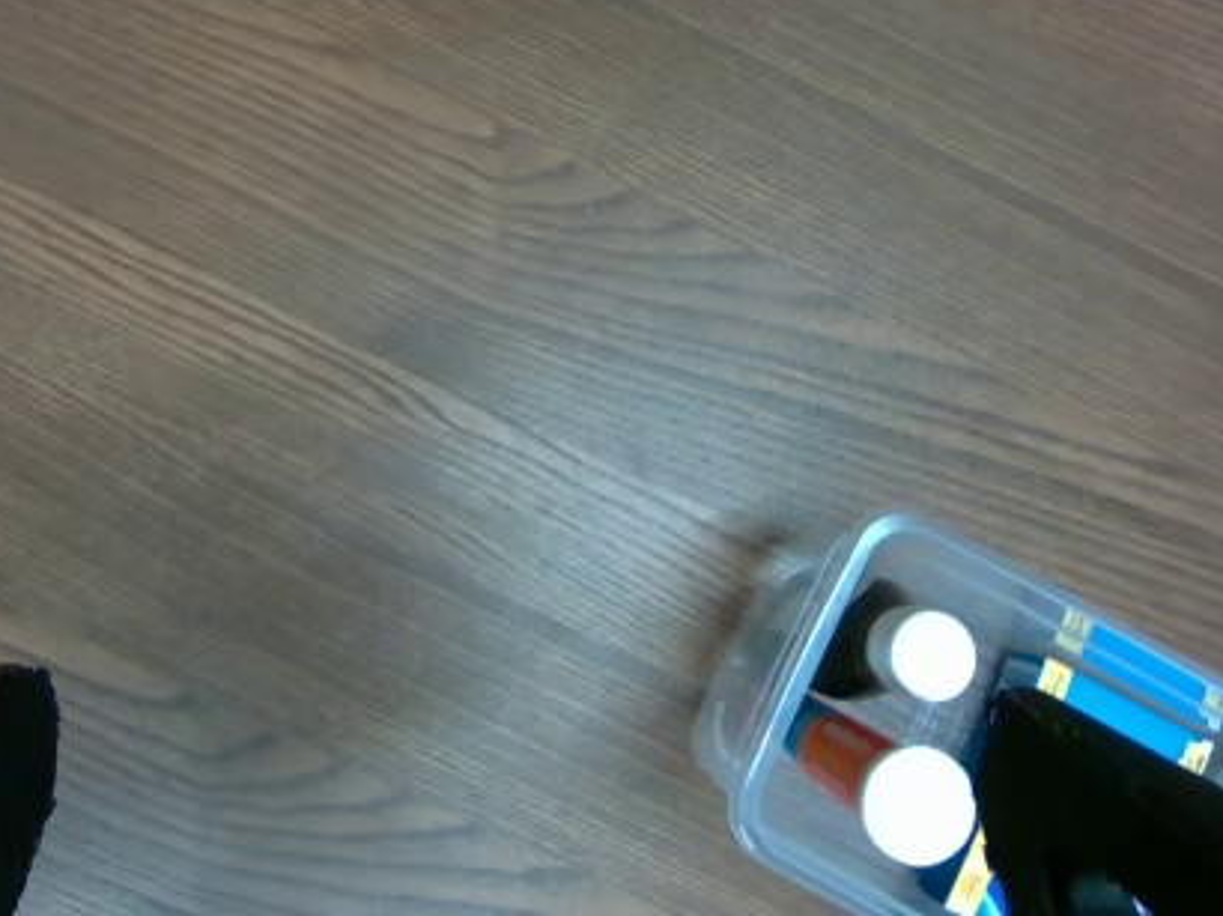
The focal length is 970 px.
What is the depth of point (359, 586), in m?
0.415
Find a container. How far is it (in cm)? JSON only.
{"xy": [899, 538], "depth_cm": 34.7}
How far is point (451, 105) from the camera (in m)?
0.448
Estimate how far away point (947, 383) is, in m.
0.457
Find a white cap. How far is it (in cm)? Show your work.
Location: (917, 792)
Opposite edges: (876, 763), (959, 846)
Size in pixels = √((959 - 876)² + (846 - 763)²) = 117 px
True size ≈ 3.4 cm
Distance = focal length · true size / size in pixels = 970 · 3.4 / 117 = 28.2 cm
